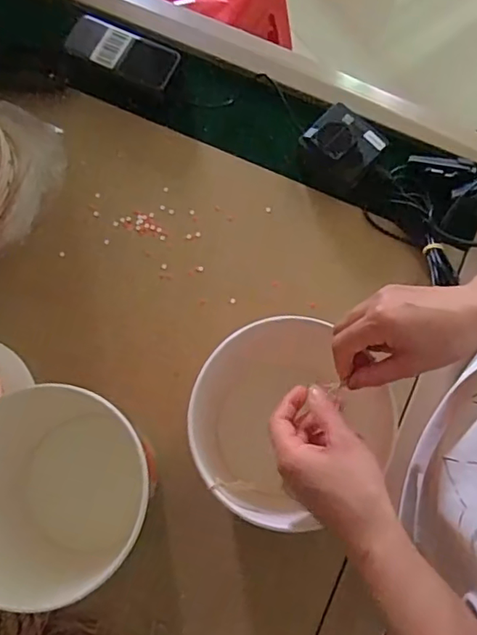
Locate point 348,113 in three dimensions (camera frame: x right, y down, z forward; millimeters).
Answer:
(123, -229, 592)

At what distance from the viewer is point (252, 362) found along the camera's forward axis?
21.08 inches

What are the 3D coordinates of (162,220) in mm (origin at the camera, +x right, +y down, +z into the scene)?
(-84, -110, 614)

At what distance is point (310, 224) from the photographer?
606mm

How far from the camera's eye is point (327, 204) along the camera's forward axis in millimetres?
607

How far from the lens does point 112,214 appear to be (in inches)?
24.27

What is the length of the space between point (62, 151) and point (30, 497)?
36.5 cm

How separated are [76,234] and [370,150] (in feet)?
1.101

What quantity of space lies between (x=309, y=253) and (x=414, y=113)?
21.8 cm

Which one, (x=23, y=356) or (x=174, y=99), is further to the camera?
(x=174, y=99)

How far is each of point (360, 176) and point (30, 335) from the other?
0.389 metres

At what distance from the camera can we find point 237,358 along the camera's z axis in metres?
0.534

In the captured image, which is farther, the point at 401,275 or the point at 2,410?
the point at 401,275

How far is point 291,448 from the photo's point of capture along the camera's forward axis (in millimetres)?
375

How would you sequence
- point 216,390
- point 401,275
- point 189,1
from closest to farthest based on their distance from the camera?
point 216,390 → point 401,275 → point 189,1

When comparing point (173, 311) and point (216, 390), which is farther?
point (173, 311)

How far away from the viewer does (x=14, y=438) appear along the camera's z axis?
467 mm

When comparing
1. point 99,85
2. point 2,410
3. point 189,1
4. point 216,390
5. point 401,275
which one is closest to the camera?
point 2,410

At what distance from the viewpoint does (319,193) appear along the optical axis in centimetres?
61.0

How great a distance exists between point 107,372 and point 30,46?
42.3 centimetres

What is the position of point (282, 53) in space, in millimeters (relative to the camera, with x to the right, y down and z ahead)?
(54, -325, 655)

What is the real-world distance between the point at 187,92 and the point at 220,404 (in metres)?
0.362

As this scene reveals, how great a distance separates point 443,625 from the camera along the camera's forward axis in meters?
0.309
